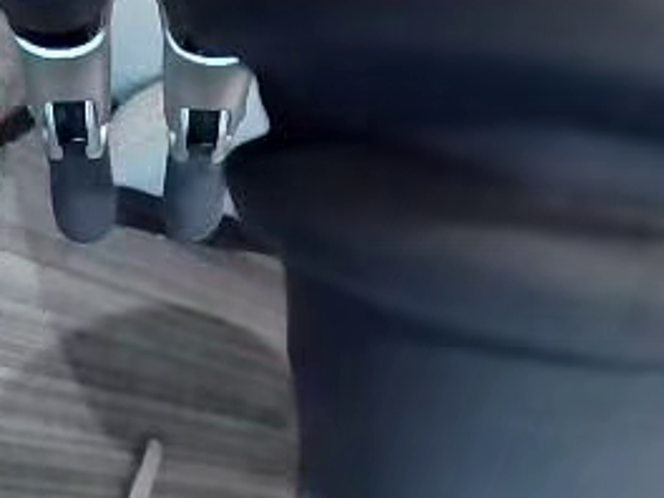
Q1. Depth reading at point (167, 282)?
A1. 80.3 cm

Q2. Depth-wise, which is further back, point (139, 315) or point (423, 169)?
A2. Point (139, 315)

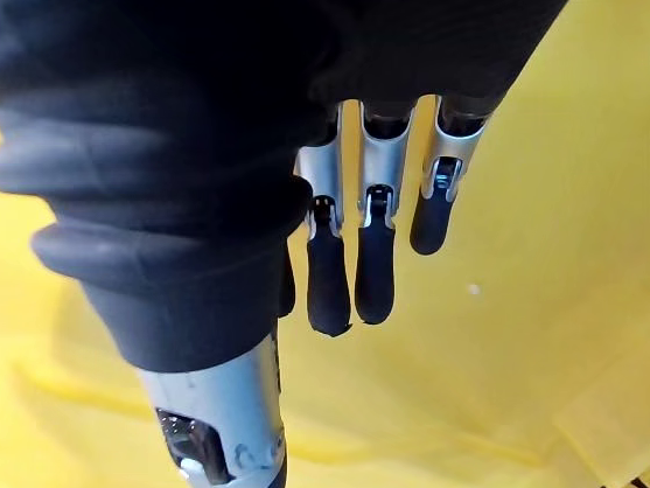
Q3. Depth reading at point (254, 406)?
A3. 6.8 cm

Q4. Depth-wise, which is further back, point (435, 147) or point (133, 276)?
A4. Point (435, 147)

